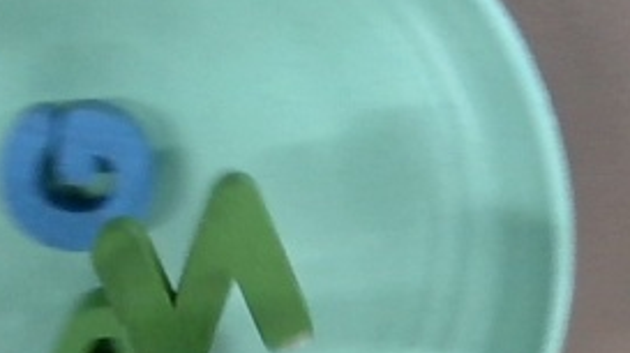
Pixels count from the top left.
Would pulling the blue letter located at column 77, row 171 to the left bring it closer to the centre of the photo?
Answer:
No.
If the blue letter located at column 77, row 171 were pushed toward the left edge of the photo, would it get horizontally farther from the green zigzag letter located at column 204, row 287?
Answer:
Yes.
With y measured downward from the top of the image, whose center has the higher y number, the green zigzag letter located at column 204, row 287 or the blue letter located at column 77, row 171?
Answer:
The green zigzag letter.
